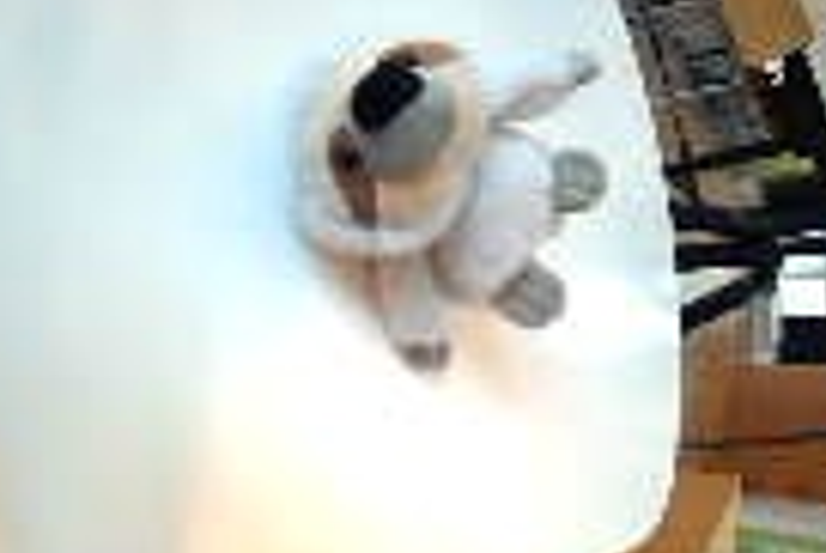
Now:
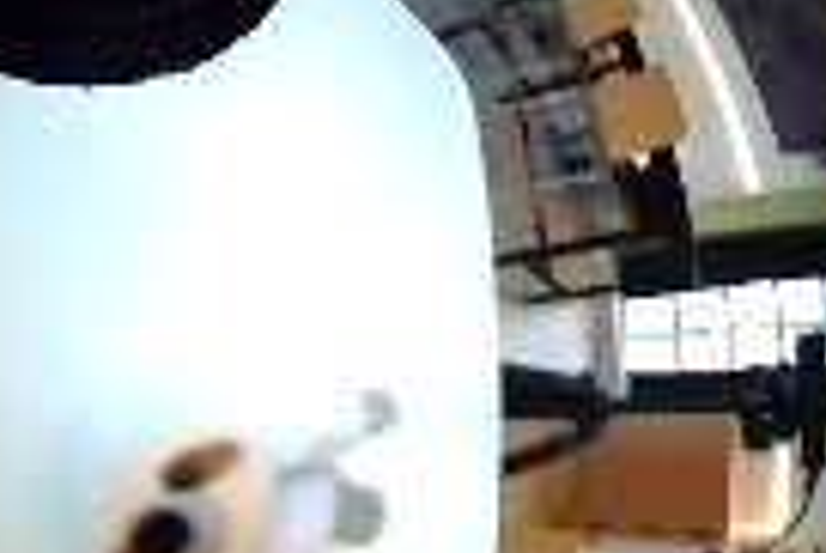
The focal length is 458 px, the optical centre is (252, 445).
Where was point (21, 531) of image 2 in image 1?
[186, 144]
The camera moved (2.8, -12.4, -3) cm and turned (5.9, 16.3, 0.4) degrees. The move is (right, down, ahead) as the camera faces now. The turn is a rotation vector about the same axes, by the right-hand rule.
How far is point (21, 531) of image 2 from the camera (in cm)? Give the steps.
Same point in image 1: (186, 144)
Lens distortion: too large to triangulate
Depth by eye ≈ 16.7 cm
